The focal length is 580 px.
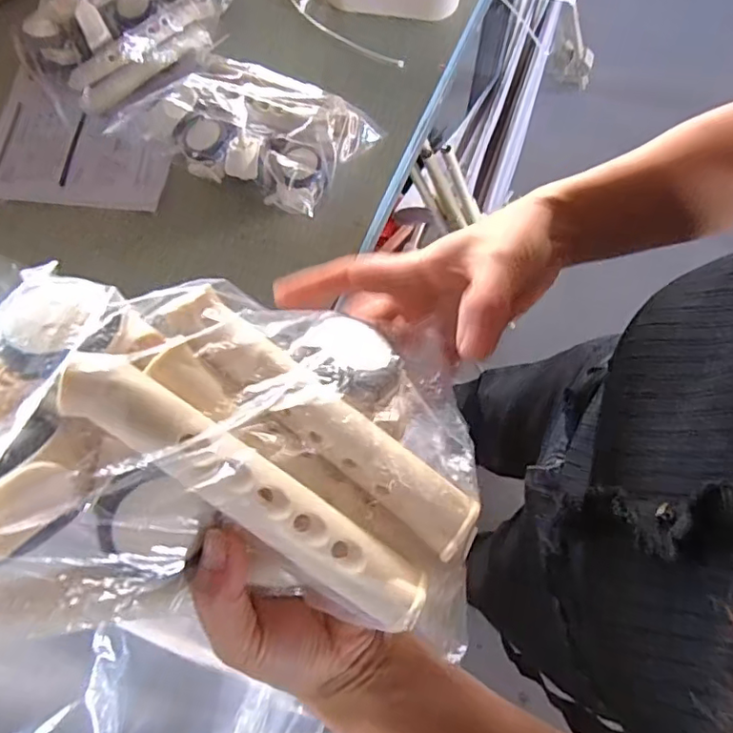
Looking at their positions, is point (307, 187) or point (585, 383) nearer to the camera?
point (585, 383)

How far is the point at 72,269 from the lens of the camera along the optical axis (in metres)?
0.61

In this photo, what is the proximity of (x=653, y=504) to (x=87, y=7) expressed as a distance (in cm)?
75.0

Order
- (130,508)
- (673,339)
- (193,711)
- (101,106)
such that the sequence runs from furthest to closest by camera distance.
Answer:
1. (101,106)
2. (193,711)
3. (673,339)
4. (130,508)

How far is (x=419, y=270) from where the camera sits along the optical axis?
29.7 cm

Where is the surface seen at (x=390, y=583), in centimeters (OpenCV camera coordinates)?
(1.0, 8.7, 24.3)

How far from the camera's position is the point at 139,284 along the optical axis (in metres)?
0.61

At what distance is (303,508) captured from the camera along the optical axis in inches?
9.52

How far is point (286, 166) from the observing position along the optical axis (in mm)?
590

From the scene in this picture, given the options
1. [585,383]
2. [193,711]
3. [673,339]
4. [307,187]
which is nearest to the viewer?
[673,339]

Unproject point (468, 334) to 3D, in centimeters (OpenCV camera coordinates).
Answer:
(4.7, -1.6, 26.3)

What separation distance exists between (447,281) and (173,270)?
16.29 inches

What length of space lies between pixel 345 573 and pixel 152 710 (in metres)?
0.22

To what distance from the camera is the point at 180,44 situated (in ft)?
2.19

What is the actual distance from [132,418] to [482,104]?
112.2 centimetres

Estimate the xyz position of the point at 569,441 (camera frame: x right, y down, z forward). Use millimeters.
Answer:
(147, 53, 414)

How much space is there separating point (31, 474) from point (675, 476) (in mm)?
255

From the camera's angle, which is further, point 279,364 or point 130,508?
point 279,364

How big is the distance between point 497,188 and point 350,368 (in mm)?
1263

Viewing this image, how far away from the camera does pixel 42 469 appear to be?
23.6 centimetres

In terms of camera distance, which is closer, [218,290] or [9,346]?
[9,346]

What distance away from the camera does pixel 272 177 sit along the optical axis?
58.9 centimetres

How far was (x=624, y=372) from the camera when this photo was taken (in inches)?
11.10
